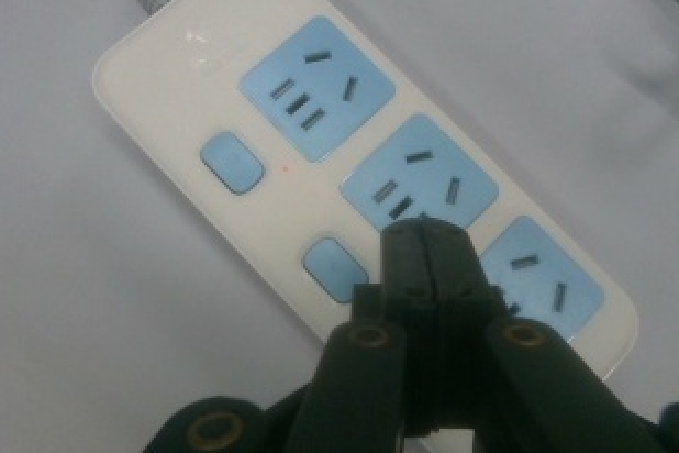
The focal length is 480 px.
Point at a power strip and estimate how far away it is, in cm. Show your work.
Position in the image: (295, 135)
Endpoints: (279, 292), (448, 120)
Apparent size = sqrt((448 - 279)**2 + (292 - 120)**2) = 241 px
Physical size ~ 6.9 cm
Depth = focal length * physical size / apparent size = 480 * 6.9 / 241 = 13.7 cm
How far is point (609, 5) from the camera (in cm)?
18.6
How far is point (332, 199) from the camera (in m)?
0.134
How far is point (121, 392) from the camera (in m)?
0.149
